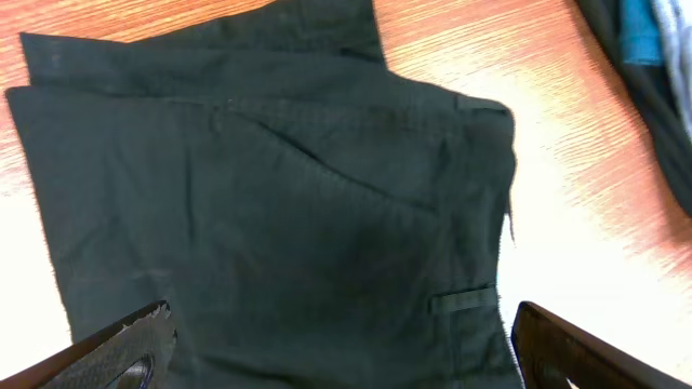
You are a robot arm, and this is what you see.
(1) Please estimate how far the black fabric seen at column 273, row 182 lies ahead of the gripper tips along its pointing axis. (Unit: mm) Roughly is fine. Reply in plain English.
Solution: For the fingertips to be even with the black fabric seen at column 273, row 182, the arm must advance 136 millimeters.
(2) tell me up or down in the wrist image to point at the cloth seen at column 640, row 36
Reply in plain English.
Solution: For the fingers to point right at the cloth seen at column 640, row 36, the wrist-cam view says move up.
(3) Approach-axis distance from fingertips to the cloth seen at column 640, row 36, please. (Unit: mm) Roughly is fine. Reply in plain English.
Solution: Along the tool axis, the cloth seen at column 640, row 36 sits beyond the tool tip by 250 millimeters.
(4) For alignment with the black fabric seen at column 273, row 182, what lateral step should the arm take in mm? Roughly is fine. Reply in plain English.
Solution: The left-right offset of the black fabric seen at column 273, row 182 with respect to the end effector is 47 millimeters left.
